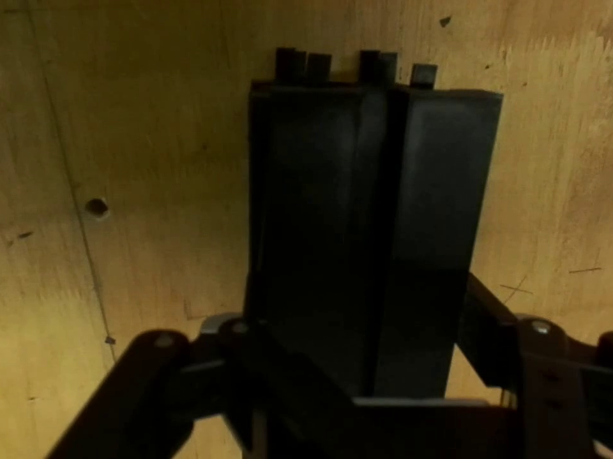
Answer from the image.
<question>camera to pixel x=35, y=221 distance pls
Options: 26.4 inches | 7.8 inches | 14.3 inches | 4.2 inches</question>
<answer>7.8 inches</answer>
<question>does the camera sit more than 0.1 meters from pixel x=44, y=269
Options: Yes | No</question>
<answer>Yes</answer>
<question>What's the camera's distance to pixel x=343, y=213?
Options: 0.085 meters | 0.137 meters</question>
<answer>0.137 meters</answer>
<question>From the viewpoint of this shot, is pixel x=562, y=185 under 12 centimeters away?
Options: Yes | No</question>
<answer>No</answer>
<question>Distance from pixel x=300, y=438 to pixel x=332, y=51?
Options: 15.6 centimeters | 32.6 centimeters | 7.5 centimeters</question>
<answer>15.6 centimeters</answer>
